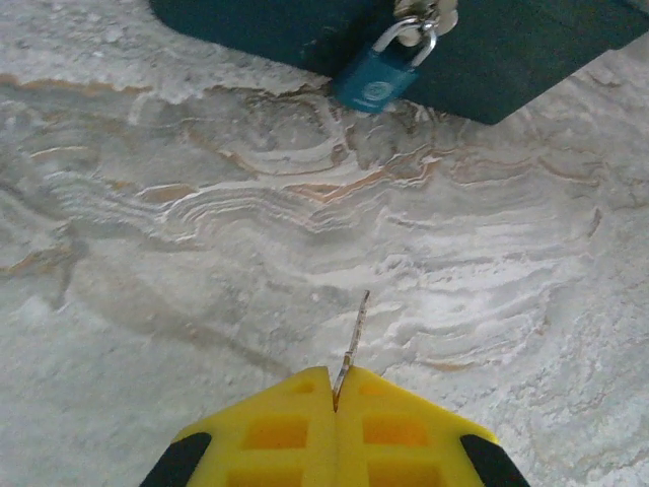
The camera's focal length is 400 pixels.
I'd like the distance from the camera to the point at [506, 194]. Measure in cm.
19.2 centimetres
Which is further into the scene, the point at [165, 242] or the point at [423, 349]?
the point at [423, 349]
i need the depth for the point at [485, 425]
Measure in cm.
15.0 centimetres
Depth reading at the point at [284, 96]? Measure in cm.
15.0 centimetres
Compute the norm of the vector from the point at [506, 194] to the point at [423, 349]. Measure in cm.
9.3 centimetres
I'm wondering how far the point at [284, 96] is from the point at [165, 242]. Measure in cm.
7.2 centimetres
From this vantage point, how far off is the point at [147, 61]? Measure in cm.
12.9 centimetres
